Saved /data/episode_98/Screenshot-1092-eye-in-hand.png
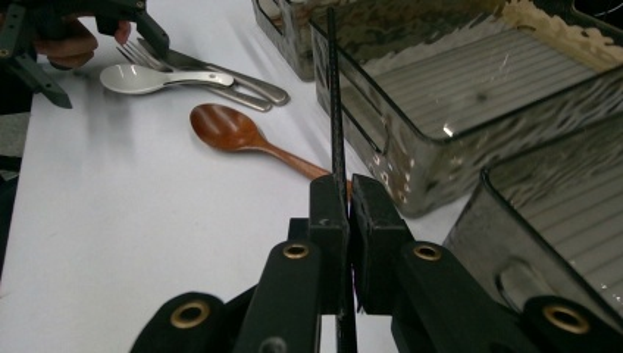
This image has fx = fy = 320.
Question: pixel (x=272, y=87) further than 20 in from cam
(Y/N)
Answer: N.

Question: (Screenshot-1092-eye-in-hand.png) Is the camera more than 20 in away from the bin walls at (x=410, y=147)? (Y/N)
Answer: N.

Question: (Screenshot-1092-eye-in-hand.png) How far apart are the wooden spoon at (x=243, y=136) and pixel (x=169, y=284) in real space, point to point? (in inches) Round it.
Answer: 5 in.

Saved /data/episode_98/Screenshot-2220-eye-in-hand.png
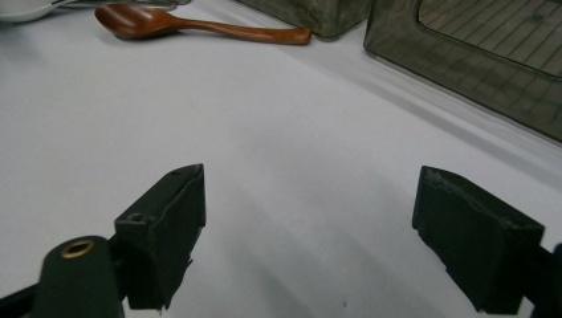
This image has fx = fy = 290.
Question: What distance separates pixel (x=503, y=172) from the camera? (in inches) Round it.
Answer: 6 in.

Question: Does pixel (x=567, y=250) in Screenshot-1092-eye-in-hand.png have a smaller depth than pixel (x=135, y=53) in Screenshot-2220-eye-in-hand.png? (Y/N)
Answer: Y.

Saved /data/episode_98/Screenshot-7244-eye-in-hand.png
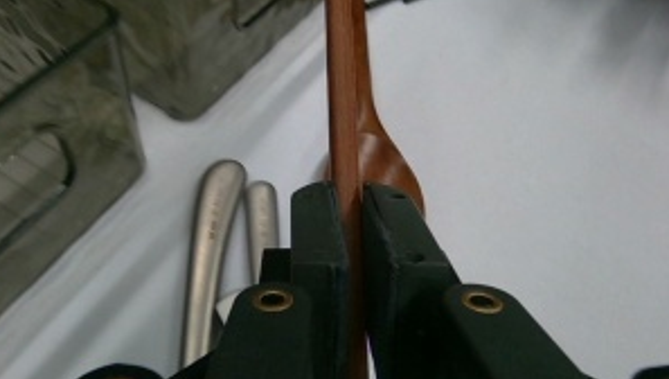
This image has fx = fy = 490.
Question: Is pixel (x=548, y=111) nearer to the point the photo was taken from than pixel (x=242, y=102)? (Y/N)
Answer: N.

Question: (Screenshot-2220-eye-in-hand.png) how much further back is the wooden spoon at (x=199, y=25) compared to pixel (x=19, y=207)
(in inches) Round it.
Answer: 3 in.

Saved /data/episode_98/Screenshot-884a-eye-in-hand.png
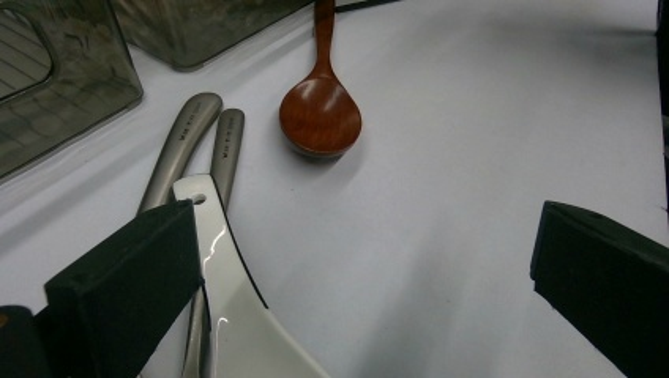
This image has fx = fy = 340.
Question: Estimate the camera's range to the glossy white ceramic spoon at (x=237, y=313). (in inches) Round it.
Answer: 4 in.

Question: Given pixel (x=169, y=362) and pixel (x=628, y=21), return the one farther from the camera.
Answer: Pixel (x=628, y=21).

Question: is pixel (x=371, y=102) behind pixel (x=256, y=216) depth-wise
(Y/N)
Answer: Y.

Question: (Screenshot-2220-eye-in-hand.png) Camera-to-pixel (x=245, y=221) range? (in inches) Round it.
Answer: 5 in.

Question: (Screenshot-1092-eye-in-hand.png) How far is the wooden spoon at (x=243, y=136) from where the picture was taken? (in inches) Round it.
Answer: 10 in.

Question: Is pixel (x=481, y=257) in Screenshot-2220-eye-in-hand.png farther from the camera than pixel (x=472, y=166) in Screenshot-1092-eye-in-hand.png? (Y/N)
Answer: N.

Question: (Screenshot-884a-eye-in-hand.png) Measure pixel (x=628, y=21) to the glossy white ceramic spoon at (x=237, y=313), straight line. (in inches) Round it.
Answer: 17 in.

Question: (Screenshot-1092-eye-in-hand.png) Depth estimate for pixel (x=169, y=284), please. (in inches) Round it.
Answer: 8 in.

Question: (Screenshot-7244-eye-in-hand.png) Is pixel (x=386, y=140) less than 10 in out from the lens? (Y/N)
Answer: Y.

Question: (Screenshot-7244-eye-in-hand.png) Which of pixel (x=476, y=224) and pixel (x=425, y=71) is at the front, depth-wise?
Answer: Pixel (x=476, y=224).

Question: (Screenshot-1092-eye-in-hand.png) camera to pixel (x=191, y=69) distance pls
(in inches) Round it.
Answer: 14 in.

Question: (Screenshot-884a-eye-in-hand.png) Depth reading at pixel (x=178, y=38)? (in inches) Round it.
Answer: 7 in.

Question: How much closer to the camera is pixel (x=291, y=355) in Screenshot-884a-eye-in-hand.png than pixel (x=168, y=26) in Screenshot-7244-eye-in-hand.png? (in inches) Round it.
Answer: 3 in.

